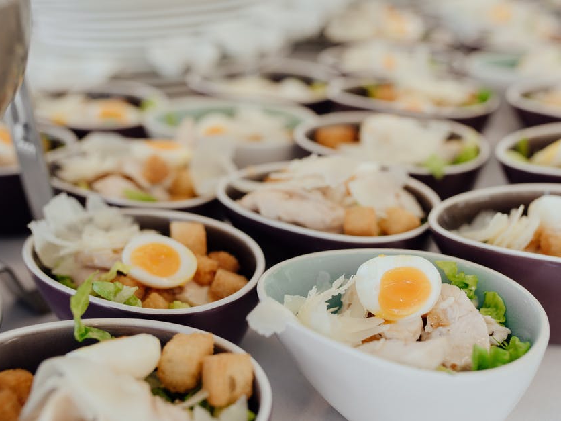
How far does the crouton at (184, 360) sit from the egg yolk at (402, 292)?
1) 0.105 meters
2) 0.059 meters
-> 1) 0.105 meters
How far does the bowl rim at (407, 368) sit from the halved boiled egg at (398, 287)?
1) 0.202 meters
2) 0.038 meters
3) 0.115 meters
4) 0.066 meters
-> 4) 0.066 meters
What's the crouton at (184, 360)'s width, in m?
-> 0.018 meters
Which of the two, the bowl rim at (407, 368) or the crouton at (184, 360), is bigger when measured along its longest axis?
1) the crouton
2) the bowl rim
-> 2) the bowl rim
